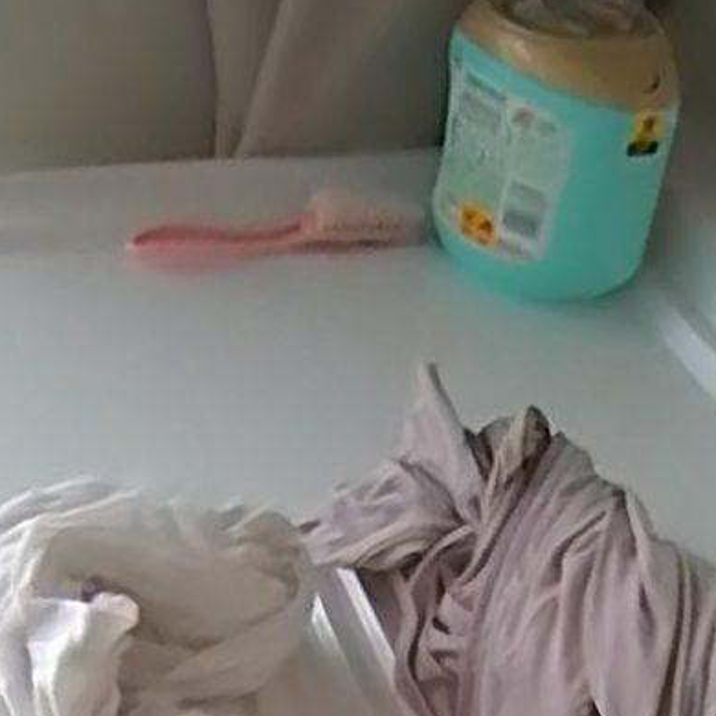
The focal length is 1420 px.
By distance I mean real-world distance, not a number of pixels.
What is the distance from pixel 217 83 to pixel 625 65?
0.582 metres

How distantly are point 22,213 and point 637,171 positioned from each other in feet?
1.264

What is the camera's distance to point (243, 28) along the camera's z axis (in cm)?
122.2

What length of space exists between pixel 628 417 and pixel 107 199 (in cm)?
36.5

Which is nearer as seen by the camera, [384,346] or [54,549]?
[54,549]

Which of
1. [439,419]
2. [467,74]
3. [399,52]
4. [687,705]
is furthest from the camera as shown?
[399,52]

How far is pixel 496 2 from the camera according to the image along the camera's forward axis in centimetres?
88.0

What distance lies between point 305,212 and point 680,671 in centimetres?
50.6

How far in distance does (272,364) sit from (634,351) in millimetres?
235

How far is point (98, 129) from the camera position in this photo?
1.382m

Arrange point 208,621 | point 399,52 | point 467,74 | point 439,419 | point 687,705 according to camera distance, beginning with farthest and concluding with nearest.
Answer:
point 399,52
point 467,74
point 439,419
point 208,621
point 687,705

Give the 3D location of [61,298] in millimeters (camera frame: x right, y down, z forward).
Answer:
(-189, -38, 900)

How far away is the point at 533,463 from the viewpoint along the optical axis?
0.610m

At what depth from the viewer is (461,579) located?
58.7 cm

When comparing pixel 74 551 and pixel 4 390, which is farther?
pixel 4 390

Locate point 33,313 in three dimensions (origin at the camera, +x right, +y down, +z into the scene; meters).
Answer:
(-0.209, -0.029, 0.910)

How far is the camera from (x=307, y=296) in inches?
36.43

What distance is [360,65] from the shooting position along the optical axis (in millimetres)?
982

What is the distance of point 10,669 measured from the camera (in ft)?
1.581

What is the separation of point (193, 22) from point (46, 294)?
1.422 ft

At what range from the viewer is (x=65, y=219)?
3.043 ft

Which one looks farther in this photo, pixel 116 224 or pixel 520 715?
pixel 116 224

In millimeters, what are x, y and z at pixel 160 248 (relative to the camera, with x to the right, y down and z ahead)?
(-125, -69, 900)
